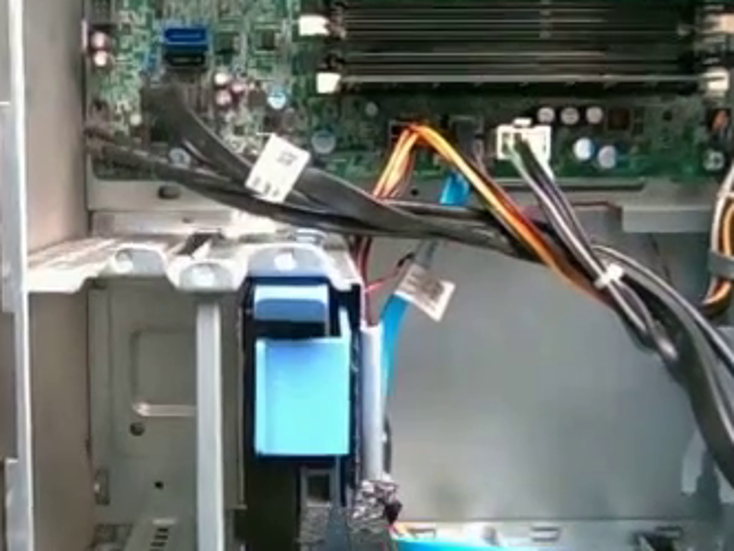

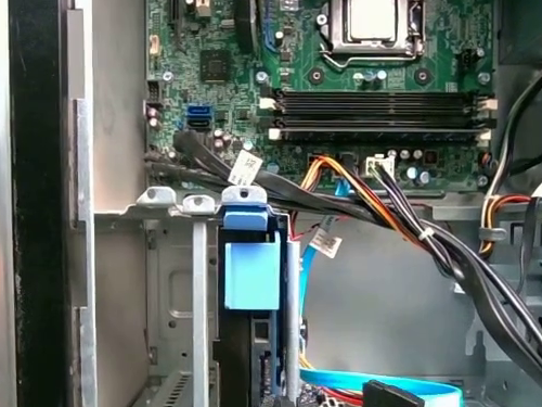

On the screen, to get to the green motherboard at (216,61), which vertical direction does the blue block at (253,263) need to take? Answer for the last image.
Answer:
up
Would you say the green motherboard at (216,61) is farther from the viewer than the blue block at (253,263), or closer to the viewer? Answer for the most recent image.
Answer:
farther
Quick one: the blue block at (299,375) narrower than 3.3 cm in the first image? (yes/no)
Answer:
yes
